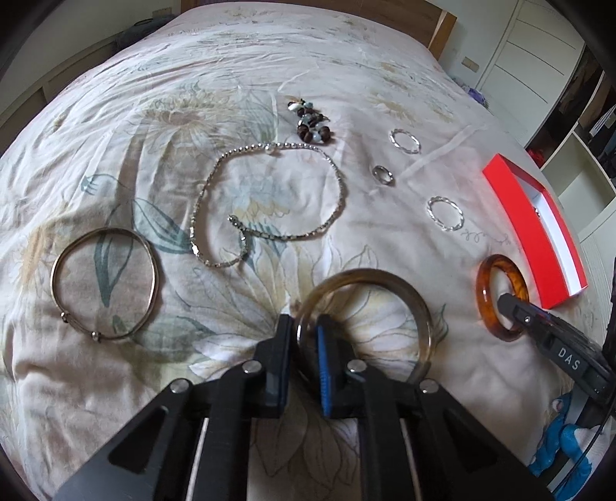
In this image, which is closer: the point at (140, 259) or the point at (147, 181)?
=> The point at (140, 259).
Which object, the point at (181, 319) or the point at (307, 244), has more distance to the camera?
=> The point at (307, 244).
How far away from the viewer does the point at (468, 329) sit? Roughly is fine.
=> 13 centimetres.
